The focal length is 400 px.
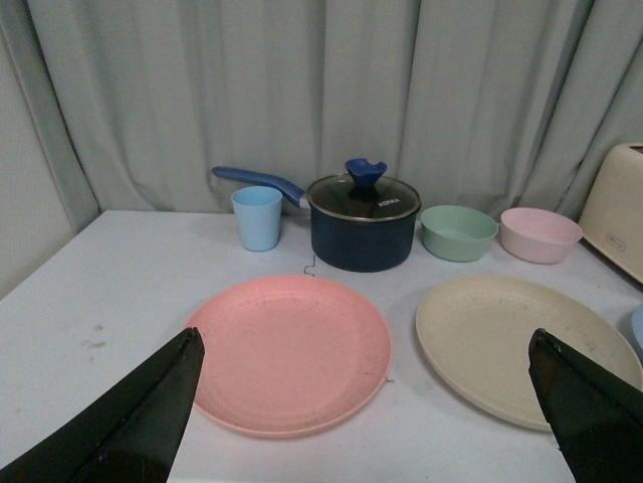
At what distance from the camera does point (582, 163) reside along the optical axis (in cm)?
64.9

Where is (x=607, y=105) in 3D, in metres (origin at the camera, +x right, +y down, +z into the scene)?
(0.427, -0.213, 0.593)

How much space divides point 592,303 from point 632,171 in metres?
0.205

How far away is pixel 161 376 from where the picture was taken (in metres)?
0.080

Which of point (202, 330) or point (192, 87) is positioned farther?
point (192, 87)

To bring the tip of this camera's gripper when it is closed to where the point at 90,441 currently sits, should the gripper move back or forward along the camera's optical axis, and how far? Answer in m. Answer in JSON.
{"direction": "back", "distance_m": 0.038}

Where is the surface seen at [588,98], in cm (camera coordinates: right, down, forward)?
(39.2, -21.9, 58.3)

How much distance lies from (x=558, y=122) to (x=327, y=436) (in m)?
0.566

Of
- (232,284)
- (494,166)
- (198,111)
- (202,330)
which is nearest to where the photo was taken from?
(202,330)

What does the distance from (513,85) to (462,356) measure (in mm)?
410

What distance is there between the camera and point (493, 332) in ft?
1.548

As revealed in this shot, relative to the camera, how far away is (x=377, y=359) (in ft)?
1.374

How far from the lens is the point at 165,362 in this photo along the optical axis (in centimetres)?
8.3

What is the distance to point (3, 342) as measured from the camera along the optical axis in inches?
18.00

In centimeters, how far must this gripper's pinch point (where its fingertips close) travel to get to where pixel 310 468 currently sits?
28.8

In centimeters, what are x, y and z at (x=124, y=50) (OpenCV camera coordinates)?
(-28.3, -28.2, 57.0)

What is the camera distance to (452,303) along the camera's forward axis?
1.657 feet

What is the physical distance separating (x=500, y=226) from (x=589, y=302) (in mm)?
199

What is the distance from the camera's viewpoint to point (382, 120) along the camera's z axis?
0.618 metres

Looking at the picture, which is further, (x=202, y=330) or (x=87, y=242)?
(x=87, y=242)

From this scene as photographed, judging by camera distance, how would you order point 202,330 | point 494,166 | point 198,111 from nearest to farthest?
1. point 202,330
2. point 198,111
3. point 494,166

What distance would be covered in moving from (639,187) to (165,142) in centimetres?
70.7

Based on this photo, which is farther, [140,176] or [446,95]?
[140,176]

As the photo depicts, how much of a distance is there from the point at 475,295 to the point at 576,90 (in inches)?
13.44

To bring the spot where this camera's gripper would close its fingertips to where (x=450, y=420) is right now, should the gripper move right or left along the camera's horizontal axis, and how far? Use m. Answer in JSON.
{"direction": "right", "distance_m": 0.113}

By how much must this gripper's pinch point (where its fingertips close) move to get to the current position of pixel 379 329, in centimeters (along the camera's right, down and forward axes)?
(5.6, 7.1, 35.0)

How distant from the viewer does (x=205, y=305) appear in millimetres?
471
